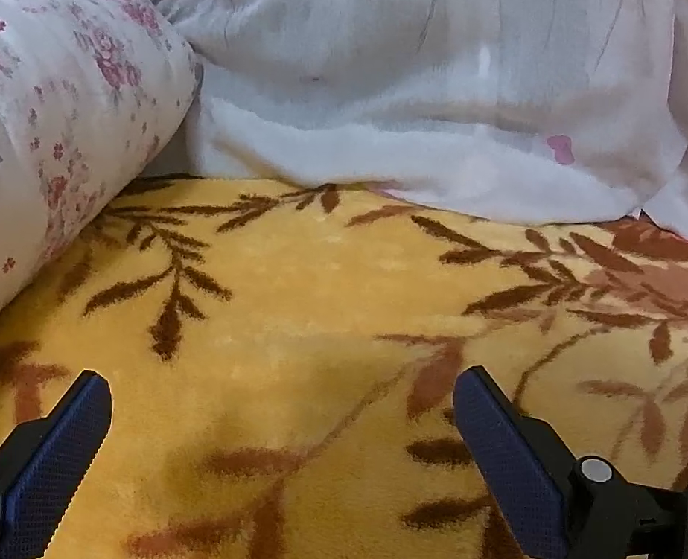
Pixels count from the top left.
Question: What's the distance to the yellow blanket near (282, 307) from the camera position? Measure in metres.
Answer: The scene depth at the yellow blanket near (282, 307) is 0.305m.

Question: What's the distance to the sheer white curtain near (394, 31) from the camera position? Measure in metres.
Answer: The scene depth at the sheer white curtain near (394, 31) is 0.384m.

Question: What's the distance to the spot at pixel (504, 185) from the camera position? Measure in metres.
Answer: The scene depth at the spot at pixel (504, 185) is 0.424m.

Question: What's the distance to the spot at pixel (168, 457) from the camera position? Measure in metres.
Answer: The scene depth at the spot at pixel (168, 457) is 0.192m.

Question: What's the distance to the spot at pixel (91, 342) from the camera position? Measure in metres.
Answer: The scene depth at the spot at pixel (91, 342) is 0.243m.

Question: What's the distance to the spot at pixel (179, 27) from the camera position? Measure in metres.
Answer: The scene depth at the spot at pixel (179, 27) is 0.433m.

Question: Compute the depth of the spot at pixel (332, 199) in camera coordinates. Measure in metres.
Answer: The spot at pixel (332, 199) has a depth from the camera of 0.440m.

